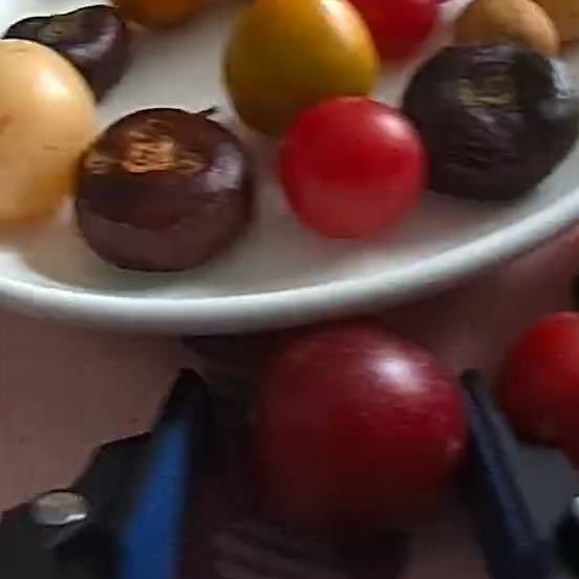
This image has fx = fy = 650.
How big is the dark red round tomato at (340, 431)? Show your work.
Real span ≈ 3.4 cm
Endpoints: (254, 444), (465, 413)
Apparent span = √((465 − 254)² + (444 − 413)²) = 213 px
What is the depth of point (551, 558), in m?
0.071
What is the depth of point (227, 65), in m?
0.146
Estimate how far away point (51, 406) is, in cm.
13.1
